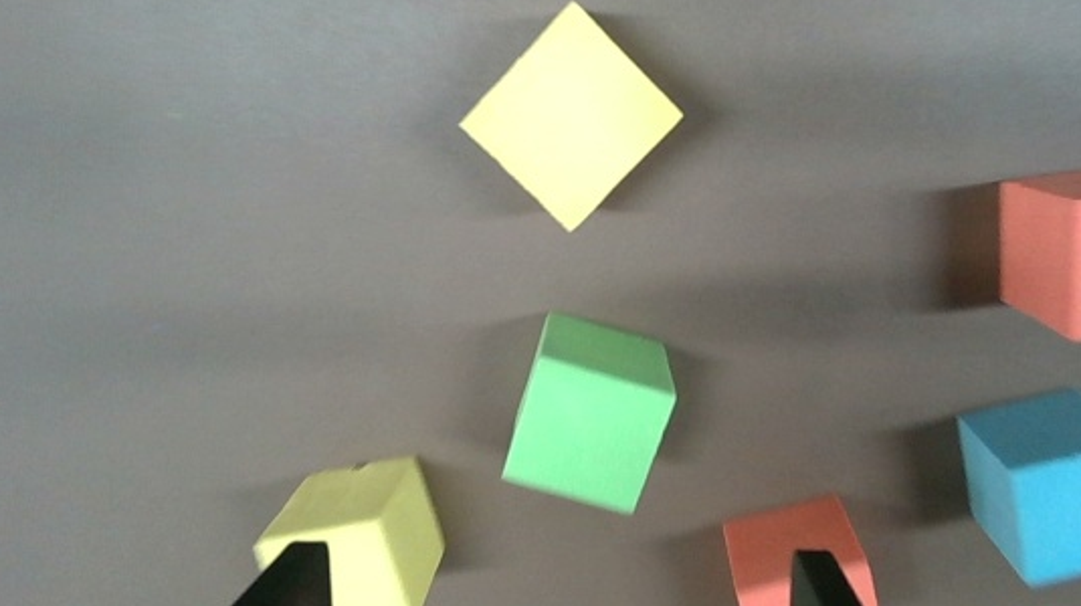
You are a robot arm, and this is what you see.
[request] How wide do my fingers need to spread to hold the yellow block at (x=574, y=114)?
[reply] 62 mm
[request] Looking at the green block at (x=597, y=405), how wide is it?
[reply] 61 mm
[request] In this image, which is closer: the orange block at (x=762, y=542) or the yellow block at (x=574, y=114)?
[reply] the yellow block
